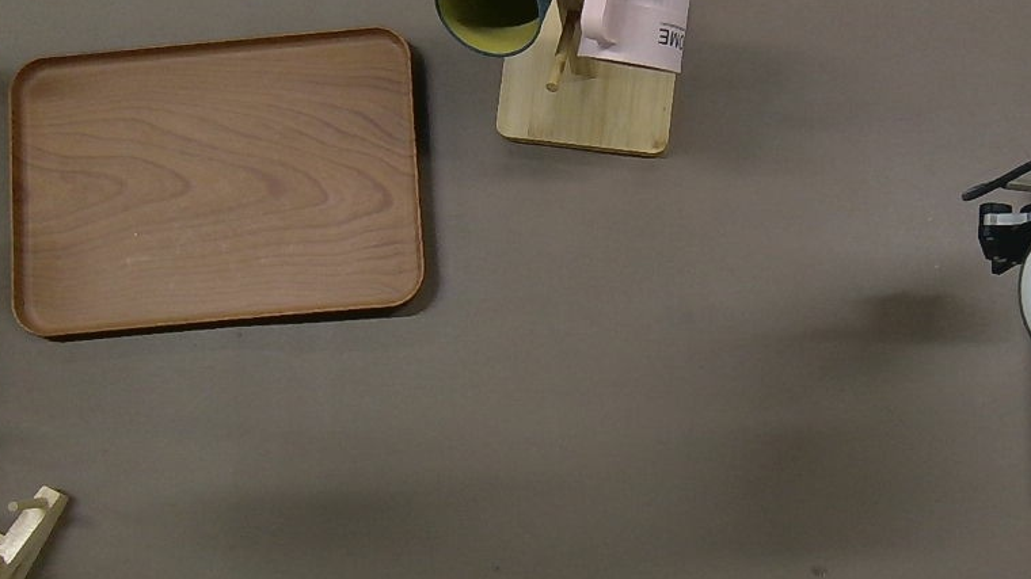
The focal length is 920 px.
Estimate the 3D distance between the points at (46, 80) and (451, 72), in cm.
38.2
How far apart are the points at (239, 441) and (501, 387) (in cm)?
24.2
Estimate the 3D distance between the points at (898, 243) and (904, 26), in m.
0.210
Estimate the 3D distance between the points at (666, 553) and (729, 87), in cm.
44.1
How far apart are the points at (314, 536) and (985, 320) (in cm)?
64.7
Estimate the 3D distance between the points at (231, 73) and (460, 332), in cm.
32.9
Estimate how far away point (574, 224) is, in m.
0.867
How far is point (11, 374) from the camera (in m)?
0.846
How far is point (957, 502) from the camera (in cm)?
84.4
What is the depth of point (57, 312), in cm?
84.7
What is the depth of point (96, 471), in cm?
84.2
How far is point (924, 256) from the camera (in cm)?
86.3
